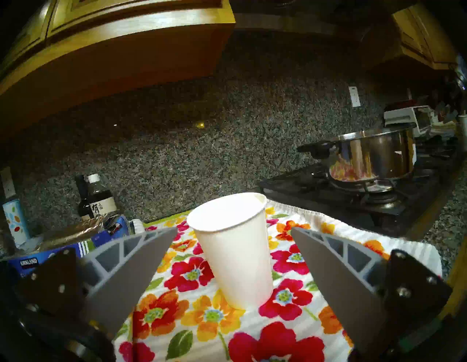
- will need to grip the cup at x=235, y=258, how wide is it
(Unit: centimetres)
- 6.4 cm
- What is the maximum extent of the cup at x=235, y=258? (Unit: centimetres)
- 12.4 cm
